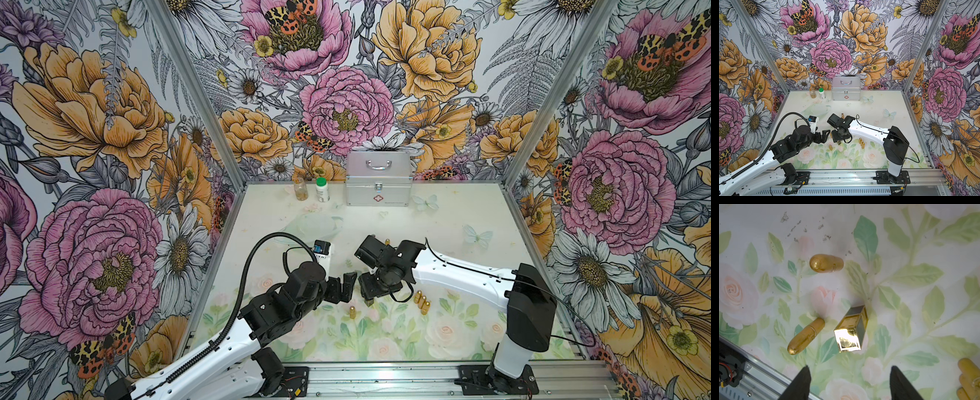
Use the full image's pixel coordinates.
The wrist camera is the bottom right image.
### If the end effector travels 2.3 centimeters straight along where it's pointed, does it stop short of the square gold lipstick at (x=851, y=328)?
yes

